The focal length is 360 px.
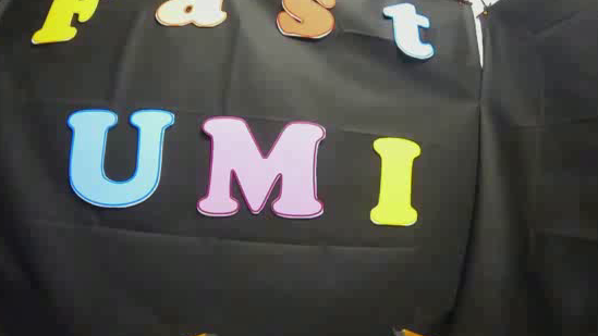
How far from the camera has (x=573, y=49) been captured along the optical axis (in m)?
0.77

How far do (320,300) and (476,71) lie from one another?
1.10m

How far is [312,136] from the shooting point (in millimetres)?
1058

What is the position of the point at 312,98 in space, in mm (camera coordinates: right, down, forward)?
(39, -247, 1081)

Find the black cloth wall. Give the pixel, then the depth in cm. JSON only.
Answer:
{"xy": [257, 296], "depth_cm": 93.2}

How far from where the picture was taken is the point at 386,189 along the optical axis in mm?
1080

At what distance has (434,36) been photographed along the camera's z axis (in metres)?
1.21

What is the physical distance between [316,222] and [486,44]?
103.5 cm

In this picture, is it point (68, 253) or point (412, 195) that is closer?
point (68, 253)

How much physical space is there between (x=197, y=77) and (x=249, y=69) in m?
0.16

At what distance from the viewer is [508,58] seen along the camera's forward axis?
1074 millimetres

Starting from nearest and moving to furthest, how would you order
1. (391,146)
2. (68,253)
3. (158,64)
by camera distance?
(68,253) < (158,64) < (391,146)

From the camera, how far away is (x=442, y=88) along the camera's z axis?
117.9 cm

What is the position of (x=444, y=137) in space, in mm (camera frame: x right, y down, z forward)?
(499, -126, 1151)

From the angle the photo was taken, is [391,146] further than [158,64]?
Yes

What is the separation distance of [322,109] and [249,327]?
776 mm

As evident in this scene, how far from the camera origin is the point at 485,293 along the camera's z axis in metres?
1.00

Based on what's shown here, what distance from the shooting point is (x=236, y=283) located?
0.93 metres
